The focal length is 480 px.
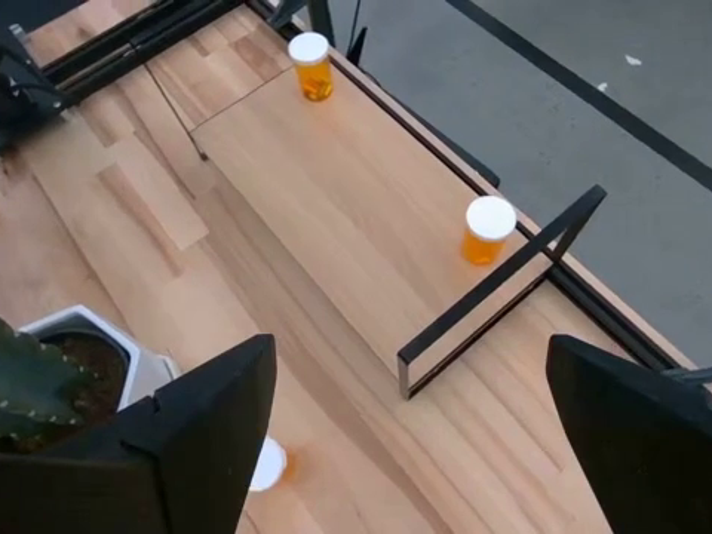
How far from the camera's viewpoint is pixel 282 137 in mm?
575

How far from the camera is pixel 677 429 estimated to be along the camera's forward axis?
0.217 feet

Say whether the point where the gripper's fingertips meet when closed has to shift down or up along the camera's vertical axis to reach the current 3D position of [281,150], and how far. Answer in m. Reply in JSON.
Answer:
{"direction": "up", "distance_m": 0.155}

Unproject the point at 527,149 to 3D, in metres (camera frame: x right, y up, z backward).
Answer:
(0.577, 0.396, -1.600)

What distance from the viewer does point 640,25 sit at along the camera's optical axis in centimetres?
177.9

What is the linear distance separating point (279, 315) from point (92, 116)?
0.41 m

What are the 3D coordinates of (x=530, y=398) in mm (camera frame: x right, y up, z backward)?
(174, -131, -472)

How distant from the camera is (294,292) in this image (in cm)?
54.2

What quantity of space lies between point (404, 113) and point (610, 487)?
1.890 ft

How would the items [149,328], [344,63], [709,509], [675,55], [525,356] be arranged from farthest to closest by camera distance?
[675,55]
[344,63]
[149,328]
[525,356]
[709,509]

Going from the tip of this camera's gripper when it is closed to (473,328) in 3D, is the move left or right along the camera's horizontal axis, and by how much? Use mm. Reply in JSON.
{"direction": "right", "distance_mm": 101}

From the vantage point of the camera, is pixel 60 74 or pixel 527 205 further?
pixel 527 205

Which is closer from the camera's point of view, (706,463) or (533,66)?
(706,463)

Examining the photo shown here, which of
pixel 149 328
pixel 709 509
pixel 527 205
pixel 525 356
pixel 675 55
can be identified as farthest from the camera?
pixel 675 55

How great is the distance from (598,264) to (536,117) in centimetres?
56.7

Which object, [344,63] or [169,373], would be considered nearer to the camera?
[169,373]

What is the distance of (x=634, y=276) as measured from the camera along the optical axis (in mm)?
1401

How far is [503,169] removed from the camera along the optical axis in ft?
5.17

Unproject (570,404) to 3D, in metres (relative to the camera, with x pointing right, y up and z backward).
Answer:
(0.043, -0.028, -0.095)

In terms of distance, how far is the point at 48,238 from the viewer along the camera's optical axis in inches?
23.72

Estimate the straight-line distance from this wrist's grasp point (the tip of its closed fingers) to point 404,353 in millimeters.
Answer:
215

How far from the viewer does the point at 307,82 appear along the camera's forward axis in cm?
57.1

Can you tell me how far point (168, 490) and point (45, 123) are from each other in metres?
0.77

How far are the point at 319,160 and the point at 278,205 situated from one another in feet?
0.24

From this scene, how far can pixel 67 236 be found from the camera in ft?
1.97

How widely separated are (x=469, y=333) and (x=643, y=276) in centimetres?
119.7

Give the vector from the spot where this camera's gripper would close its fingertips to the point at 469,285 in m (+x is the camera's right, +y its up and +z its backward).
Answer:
(0.100, 0.001, -0.372)
